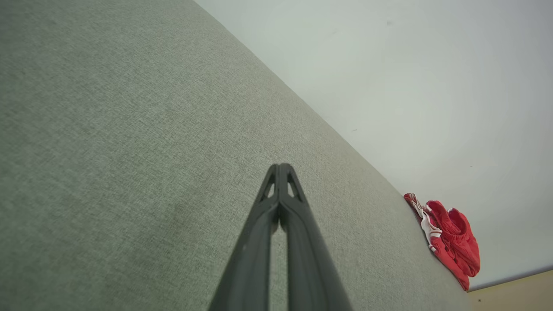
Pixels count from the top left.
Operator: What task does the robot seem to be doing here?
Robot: Probably handling the red cloth, like picking it up or folding it, but the gripper isn't touching it in this frame so I can't tell for sure.
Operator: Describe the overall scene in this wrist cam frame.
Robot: The view looks over a mostly empty grey-green surface, with a pale, plain area across the upper right. Dark gripper fingers come up from the bottom center and meet at their tips. A crumpled red cloth with some white on it lies near the right edge, with a bit of tan surface in the lower right corner.
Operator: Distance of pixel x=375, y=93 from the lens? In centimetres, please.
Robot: 56.3 centimetres
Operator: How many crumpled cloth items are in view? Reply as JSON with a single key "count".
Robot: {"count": 1}
